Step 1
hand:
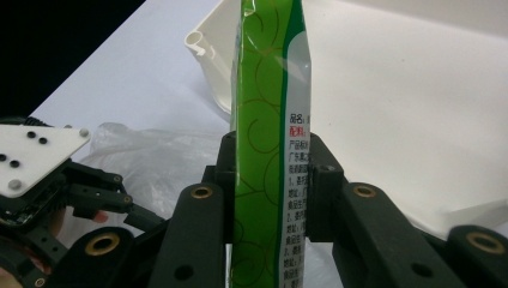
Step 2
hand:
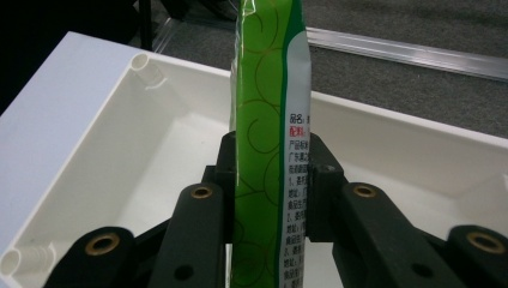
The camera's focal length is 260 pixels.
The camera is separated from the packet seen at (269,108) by 7.6 cm.
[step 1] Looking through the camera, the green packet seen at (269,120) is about 7.6 cm away.
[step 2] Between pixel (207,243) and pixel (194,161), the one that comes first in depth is pixel (207,243).
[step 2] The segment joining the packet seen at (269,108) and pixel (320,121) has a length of 11.8 cm.
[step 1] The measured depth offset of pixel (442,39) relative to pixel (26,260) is 8.5 cm.
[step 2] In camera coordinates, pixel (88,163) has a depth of 21.1 cm.
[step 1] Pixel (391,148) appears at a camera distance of 22.5 cm.
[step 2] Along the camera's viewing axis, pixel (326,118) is 17.9 cm out.
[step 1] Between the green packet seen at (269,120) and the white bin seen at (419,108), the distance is 21.3 cm.
